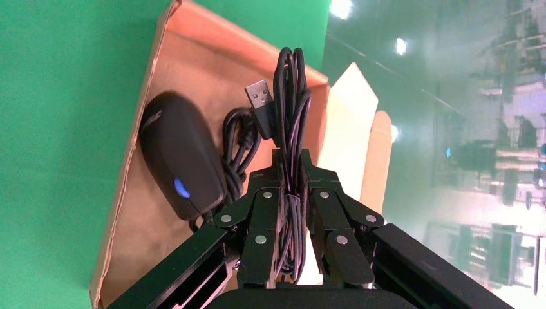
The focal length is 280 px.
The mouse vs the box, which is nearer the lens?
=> The mouse
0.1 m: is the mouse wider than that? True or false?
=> False
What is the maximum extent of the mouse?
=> Around 0.098 m
